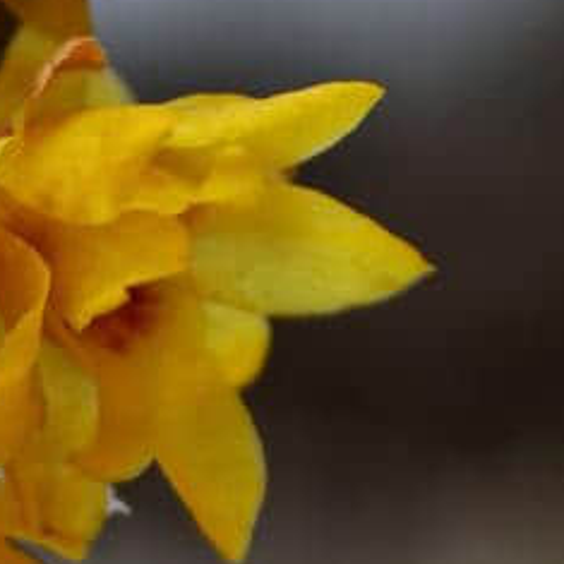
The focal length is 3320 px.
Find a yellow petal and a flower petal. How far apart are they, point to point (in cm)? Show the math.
Yellow petal: pixel (3, 361), depth ≈ 15.2 cm
Flower petal: pixel (298, 255), depth ≈ 16.0 cm
Gap in the image plane ≈ 1.5 cm
Depth gap = 16.0 - 15.2 = 0.8 cm
Total distance = √(gap in the image plane² + depth gap²) = √(1.5² + 0.8²) = 1.7 cm
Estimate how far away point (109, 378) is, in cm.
15.7
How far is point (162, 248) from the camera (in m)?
0.154
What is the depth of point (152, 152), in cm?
15.4
